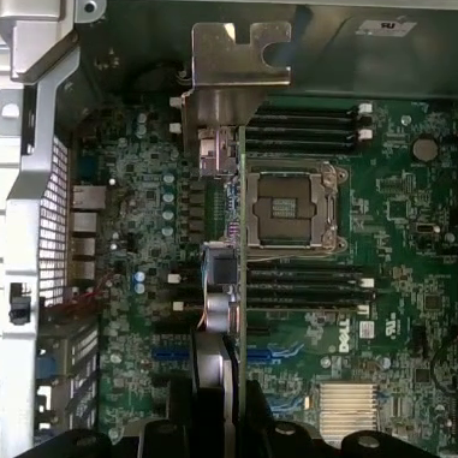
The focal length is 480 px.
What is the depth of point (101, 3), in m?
0.230
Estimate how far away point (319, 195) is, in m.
0.371
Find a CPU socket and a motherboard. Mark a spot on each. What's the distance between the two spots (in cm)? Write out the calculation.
CPU socket: at (291, 195), depth ≈ 37.3 cm
Motherboard: at (352, 291), depth ≈ 37.0 cm
Difference across the image ≈ 8.9 cm
Depth difference = 37.3 - 37.0 = 0.3 cm
Distance = √(difference across the image² + depth difference²) = √(8.9² + 0.3²) = 8.9 cm
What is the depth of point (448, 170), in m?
0.380
